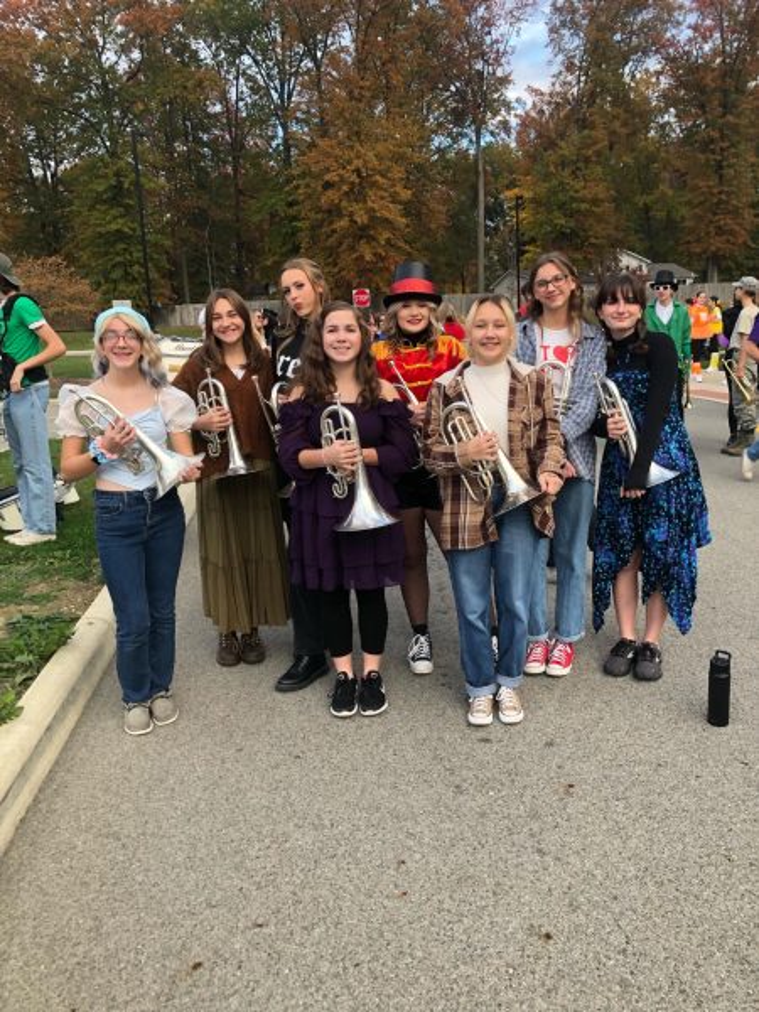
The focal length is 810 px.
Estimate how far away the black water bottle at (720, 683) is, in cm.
359.0
